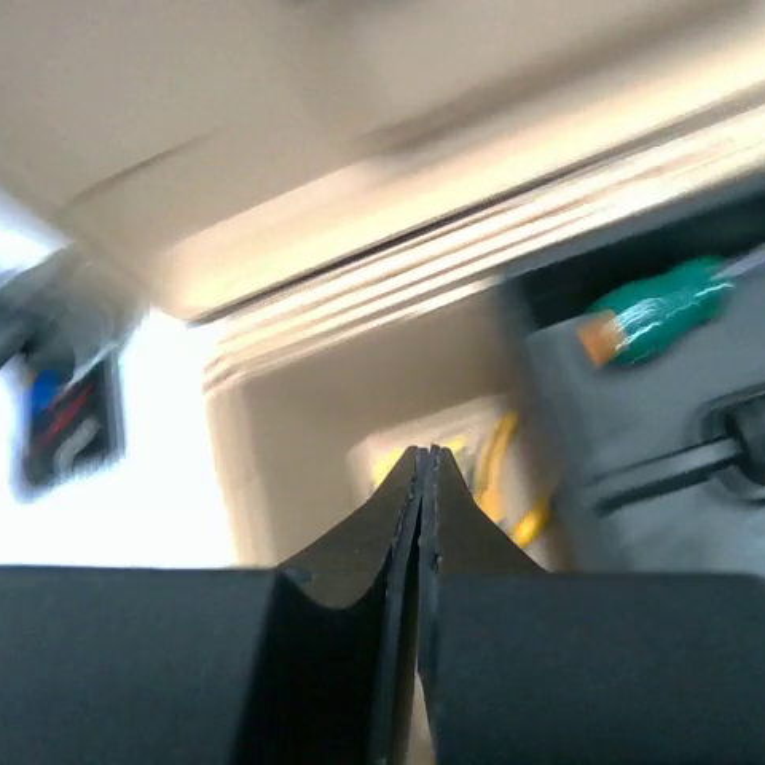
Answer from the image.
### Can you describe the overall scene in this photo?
A dark two-jawed gripper points into an open beige case or box, and the view is blurred. Inside are some yellow items, and beside them is a dark grey tray holding a tool with a coloured handle. On the left, a bright white surface has a dark container with a few colourful things in it.

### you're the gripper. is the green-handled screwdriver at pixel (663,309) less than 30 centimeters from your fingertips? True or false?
True.

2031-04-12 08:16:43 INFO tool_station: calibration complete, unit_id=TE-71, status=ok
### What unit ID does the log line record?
TE-71

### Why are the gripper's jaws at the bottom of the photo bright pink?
They aren't pink; the gripper's jaws are dark grey or black.

